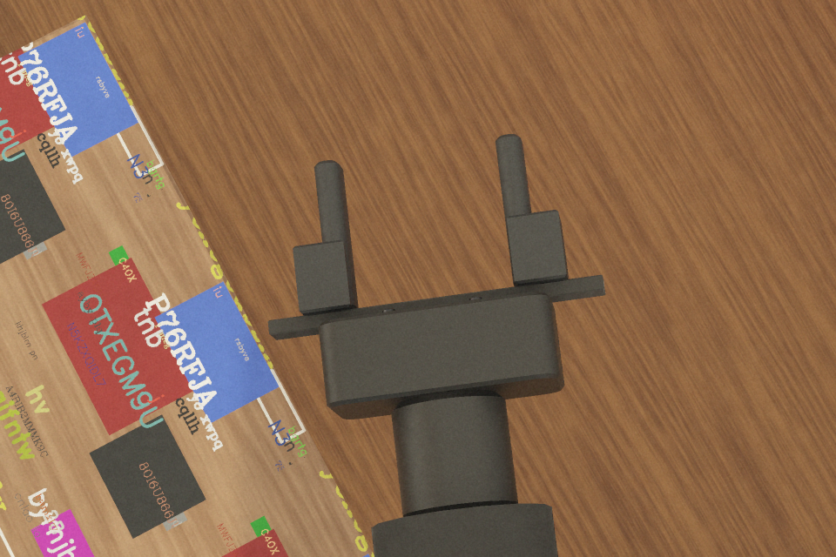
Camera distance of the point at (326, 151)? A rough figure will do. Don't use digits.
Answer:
seven feet
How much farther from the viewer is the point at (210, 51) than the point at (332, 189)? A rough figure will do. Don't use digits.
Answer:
four feet
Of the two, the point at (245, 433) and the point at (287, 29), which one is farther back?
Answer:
the point at (287, 29)
